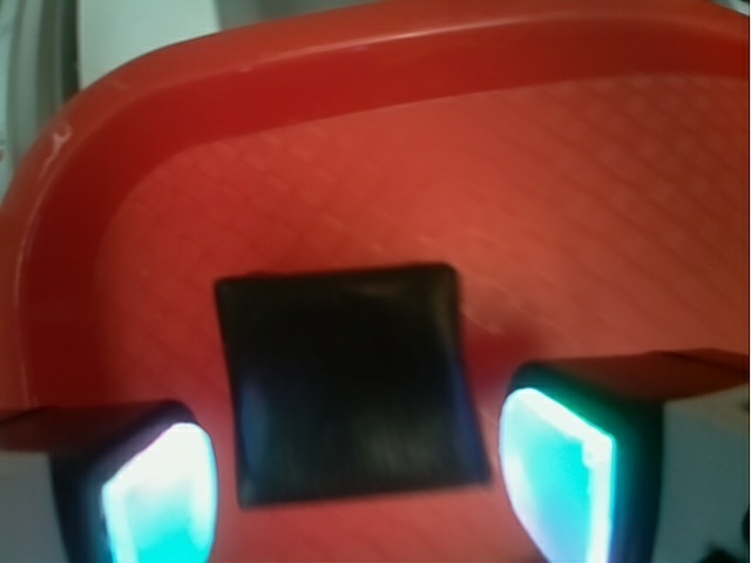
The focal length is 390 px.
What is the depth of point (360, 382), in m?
0.066
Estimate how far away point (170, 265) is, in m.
0.091
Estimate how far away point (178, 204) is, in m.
0.092
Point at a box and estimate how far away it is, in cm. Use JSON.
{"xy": [346, 380], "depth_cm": 6.6}
